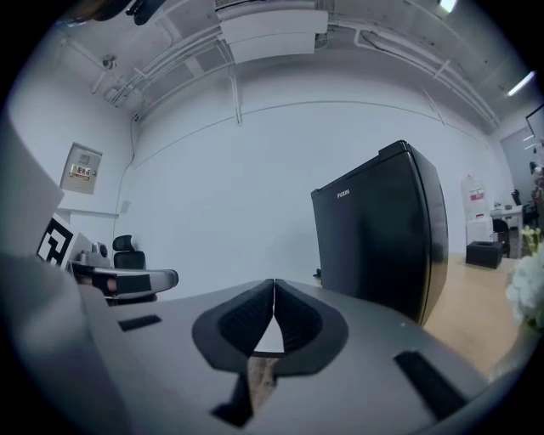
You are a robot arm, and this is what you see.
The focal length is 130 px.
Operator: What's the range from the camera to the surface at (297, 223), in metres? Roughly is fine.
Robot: 0.85
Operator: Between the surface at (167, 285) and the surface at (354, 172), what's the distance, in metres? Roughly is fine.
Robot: 0.47
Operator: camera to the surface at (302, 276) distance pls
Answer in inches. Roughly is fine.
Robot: 32
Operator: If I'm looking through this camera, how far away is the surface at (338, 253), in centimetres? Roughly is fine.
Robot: 43
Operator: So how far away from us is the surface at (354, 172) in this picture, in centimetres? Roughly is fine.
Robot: 32
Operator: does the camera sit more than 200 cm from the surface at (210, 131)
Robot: No.
